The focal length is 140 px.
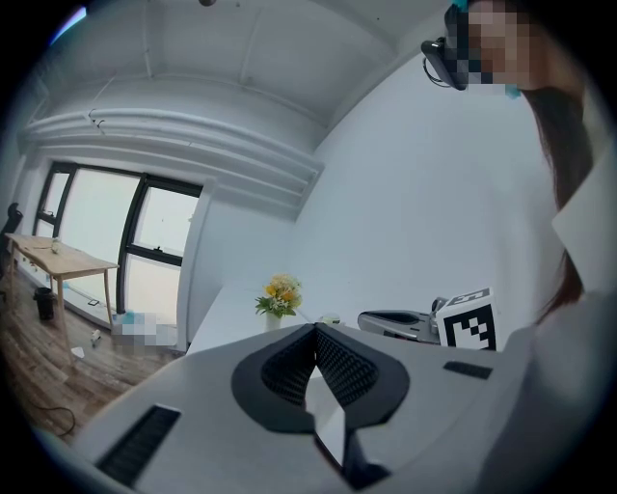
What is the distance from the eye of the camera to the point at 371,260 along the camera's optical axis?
1.828 ft

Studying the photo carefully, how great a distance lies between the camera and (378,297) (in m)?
0.49

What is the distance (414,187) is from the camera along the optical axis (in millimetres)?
433

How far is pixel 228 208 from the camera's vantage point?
1.20 meters

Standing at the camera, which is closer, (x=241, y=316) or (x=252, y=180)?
(x=241, y=316)

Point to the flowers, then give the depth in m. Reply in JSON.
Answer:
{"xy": [281, 292], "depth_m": 0.374}

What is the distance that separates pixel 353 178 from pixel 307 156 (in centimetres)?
52.5

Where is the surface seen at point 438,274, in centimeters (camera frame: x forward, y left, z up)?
(32.2, -35.4, -7.3)

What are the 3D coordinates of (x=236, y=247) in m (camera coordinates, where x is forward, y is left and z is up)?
(1.236, 0.660, 0.006)

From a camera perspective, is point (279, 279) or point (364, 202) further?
point (364, 202)

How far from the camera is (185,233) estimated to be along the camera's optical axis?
1.21 meters

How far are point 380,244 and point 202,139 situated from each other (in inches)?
57.26

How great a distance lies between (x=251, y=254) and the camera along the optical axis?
129.2 centimetres

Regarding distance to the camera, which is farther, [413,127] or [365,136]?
[365,136]

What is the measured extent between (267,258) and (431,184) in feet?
4.28

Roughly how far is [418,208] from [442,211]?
84 mm

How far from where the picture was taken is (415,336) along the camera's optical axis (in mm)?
131

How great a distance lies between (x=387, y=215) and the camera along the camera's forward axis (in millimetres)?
528
